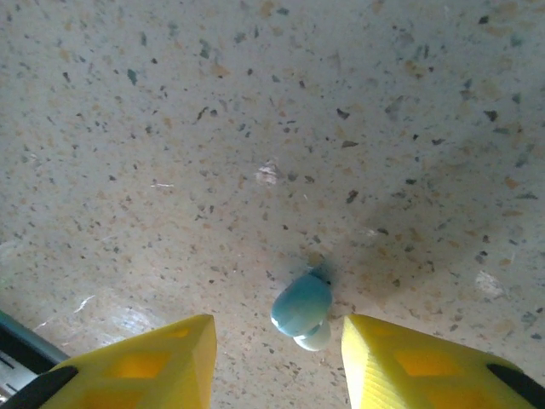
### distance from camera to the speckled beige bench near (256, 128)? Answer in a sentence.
The photo places the speckled beige bench near (256, 128) at a depth of 0.091 m.

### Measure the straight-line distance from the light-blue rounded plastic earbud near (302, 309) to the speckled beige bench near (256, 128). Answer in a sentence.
Going straight from the light-blue rounded plastic earbud near (302, 309) to the speckled beige bench near (256, 128) covers 0.054 m.

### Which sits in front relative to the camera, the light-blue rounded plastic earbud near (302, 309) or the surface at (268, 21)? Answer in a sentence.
Between the light-blue rounded plastic earbud near (302, 309) and the surface at (268, 21), the lens is nearest to the surface at (268, 21).

